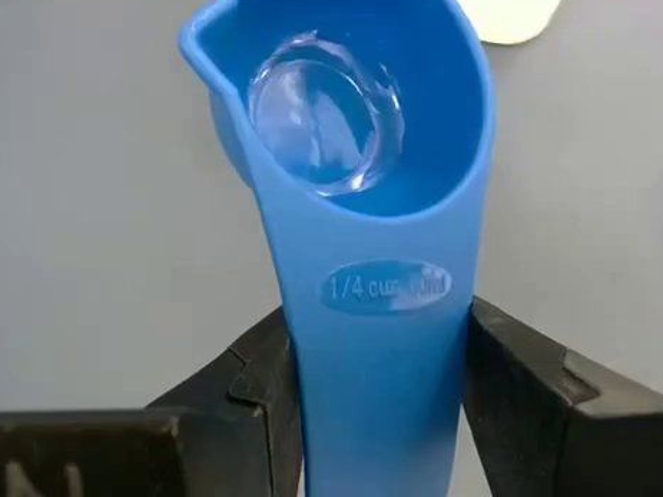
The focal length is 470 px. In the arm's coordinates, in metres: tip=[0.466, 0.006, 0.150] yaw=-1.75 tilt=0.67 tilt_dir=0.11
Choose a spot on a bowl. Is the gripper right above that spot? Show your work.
Bowl: at (330, 103)
Going straight down, the gripper lands at: (398, 320)
Error right in the picture ≈ -0.013 m
Error up in the picture ≈ 0.048 m
Picture right, in the arm's axes = (cos(yaw), sin(yaw)) = (cos(-1.75), sin(-1.75)) = (-0.178, -0.984)
Picture up, in the arm's axes = (-sin(yaw), cos(yaw)) = (0.984, -0.178)
Move = error right × picture right + error up × picture up = -0.013 × (-0.178, -0.984) + 0.048 × (0.984, -0.178) = (0.050, 0.004) m
Target = tip + move = (0.466, 0.006) + (0.050, 0.004) = (0.516, 0.010) m
Distance to move = √(0.050² + 0.004²) = 0.050 m
Lined up (within 0.02 m)? 0.050 ≥ 0.02, so no
